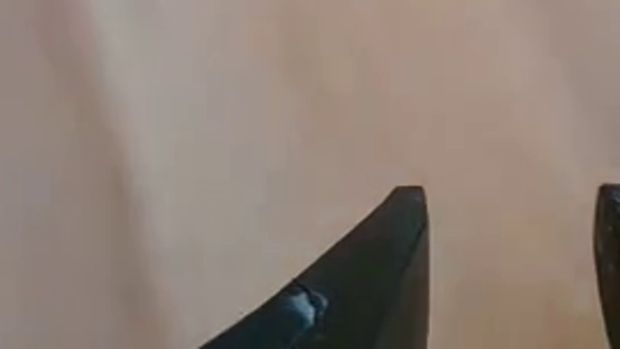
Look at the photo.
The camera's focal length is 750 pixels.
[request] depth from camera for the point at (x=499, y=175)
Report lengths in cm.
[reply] 16.3
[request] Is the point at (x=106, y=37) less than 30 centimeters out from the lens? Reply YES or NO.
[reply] YES
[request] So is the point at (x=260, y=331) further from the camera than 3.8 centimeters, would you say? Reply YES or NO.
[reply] YES
